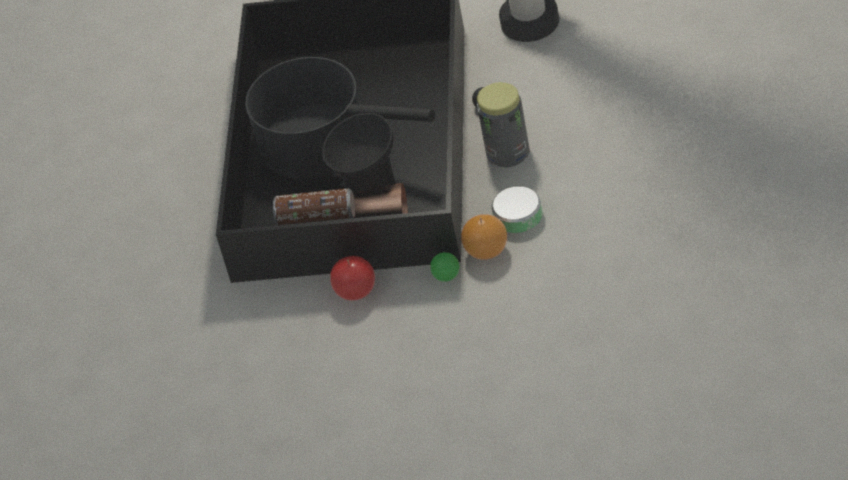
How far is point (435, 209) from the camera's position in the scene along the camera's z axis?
4.043 m

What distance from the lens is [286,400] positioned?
379.4 cm

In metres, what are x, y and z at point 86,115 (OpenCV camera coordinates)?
(-0.633, -0.233, 4.365)

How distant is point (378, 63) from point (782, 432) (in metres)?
1.162

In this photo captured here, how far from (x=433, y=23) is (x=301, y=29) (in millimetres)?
248

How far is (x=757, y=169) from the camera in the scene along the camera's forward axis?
157.20 inches

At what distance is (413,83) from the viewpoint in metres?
4.280

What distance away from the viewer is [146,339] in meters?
3.938

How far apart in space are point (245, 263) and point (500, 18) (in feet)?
2.393

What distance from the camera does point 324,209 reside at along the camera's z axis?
3944mm

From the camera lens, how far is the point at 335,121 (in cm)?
407.4

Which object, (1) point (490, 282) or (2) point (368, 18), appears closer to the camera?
(1) point (490, 282)

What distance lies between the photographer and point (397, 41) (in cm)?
436.9

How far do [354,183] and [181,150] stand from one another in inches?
15.41

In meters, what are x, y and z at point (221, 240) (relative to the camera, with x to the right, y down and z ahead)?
(-0.341, 0.001, 3.925)

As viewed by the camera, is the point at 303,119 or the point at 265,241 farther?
the point at 303,119

